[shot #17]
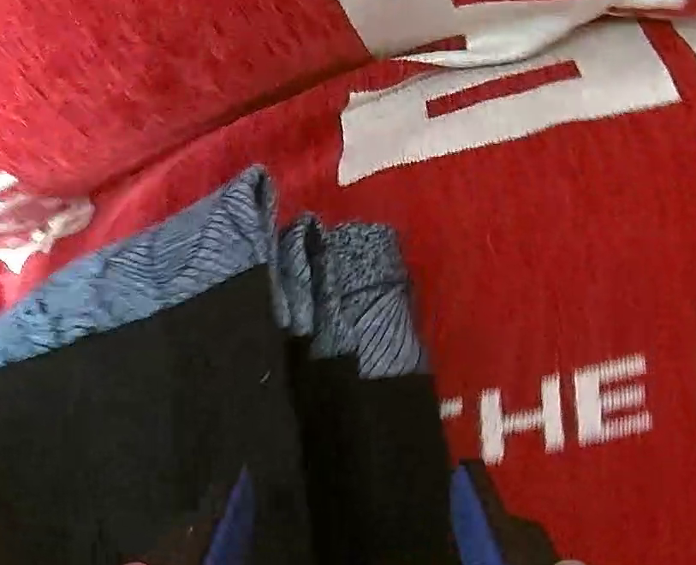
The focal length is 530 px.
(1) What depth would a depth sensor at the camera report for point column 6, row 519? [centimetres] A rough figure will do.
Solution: Its depth is about 18 centimetres.
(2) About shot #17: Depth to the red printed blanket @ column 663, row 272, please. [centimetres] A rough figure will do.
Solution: 17 centimetres from the camera.
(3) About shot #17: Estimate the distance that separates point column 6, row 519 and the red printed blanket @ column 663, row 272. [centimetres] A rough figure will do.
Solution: Somewhere around 29 centimetres.
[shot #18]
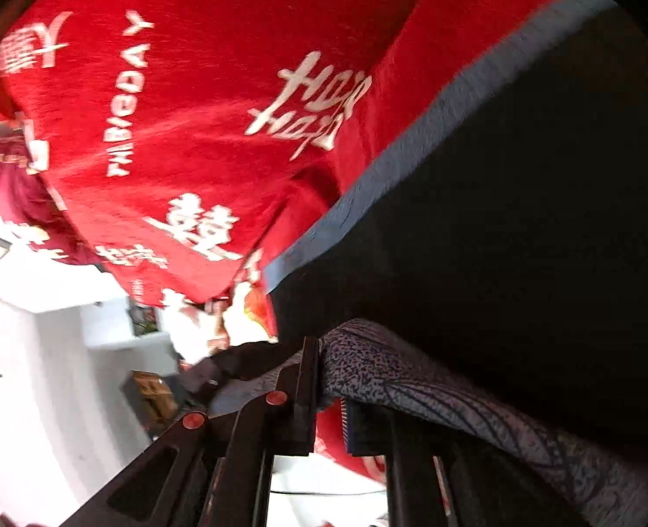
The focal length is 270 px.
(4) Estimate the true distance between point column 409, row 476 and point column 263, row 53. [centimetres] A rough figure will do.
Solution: The distance is about 26 centimetres.
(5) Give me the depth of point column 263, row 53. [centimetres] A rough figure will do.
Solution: Point column 263, row 53 sits about 17 centimetres away.
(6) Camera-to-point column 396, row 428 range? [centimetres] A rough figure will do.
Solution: It's roughly 6 centimetres from the lens.
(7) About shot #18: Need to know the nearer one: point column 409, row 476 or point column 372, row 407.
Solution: Point column 409, row 476 is closer to the camera.
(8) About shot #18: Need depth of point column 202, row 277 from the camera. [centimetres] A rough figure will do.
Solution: I'd estimate 75 centimetres.
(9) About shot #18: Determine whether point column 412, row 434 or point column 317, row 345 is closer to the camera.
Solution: That's point column 412, row 434.
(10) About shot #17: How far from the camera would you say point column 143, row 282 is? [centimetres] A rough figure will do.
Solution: Roughly 17 centimetres.
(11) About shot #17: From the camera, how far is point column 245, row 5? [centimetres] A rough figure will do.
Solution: The camera is 19 centimetres from point column 245, row 5.
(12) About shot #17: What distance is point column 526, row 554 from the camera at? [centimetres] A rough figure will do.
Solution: Looks like 8 centimetres.
